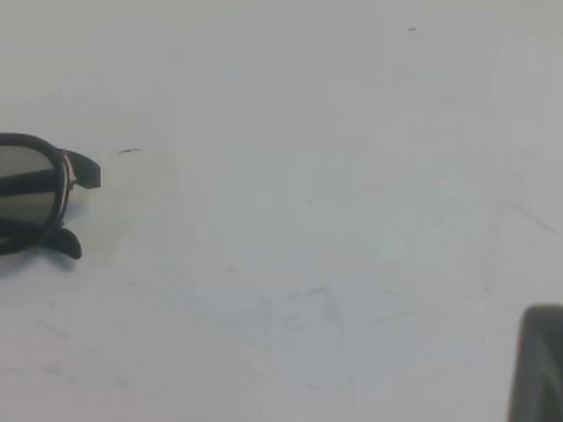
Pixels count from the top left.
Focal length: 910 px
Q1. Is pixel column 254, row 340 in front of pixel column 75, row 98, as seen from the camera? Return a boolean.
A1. true

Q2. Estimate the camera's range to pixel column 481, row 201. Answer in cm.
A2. 33.7 centimeters

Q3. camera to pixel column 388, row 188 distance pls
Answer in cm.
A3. 33.7 centimeters

